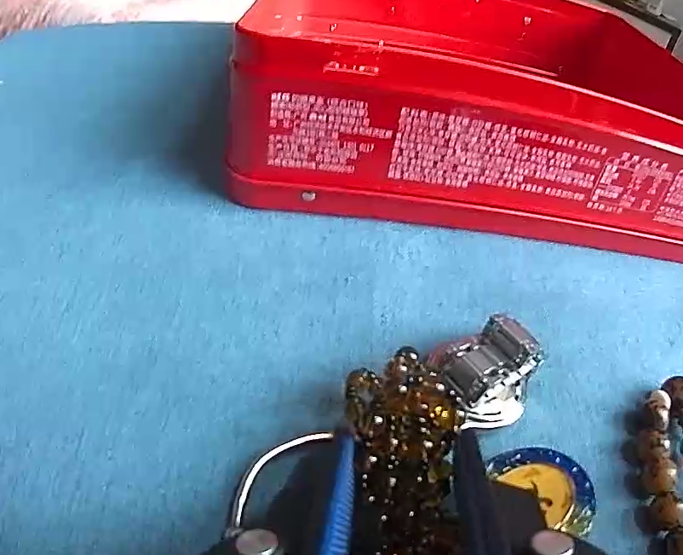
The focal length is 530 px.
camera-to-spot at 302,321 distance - 15.8 centimetres
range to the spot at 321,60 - 15.6 centimetres
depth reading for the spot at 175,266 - 16.9 centimetres
